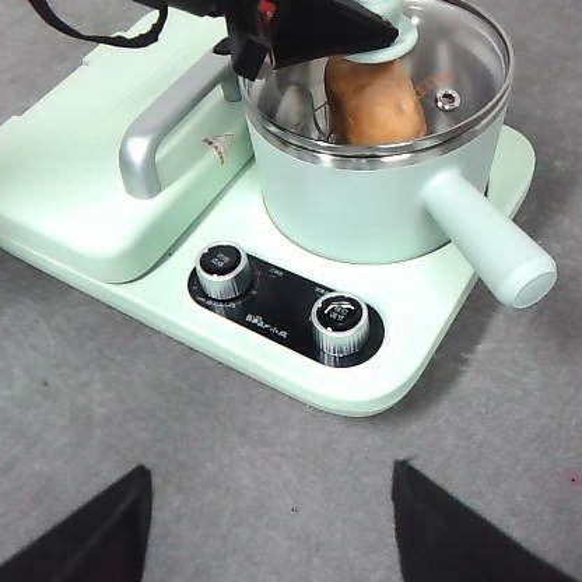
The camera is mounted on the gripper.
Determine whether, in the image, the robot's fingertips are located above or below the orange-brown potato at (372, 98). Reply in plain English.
The robot's fingertips appear below the orange-brown potato at (372, 98) in the image.
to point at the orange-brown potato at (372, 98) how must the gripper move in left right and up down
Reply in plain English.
Needs 6.0cm right and 6.7cm up to point at the orange-brown potato at (372, 98).
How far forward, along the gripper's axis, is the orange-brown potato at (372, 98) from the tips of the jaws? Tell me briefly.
28.3cm forward.
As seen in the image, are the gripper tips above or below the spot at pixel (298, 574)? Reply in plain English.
In the image, the gripper tips are above the spot at pixel (298, 574).
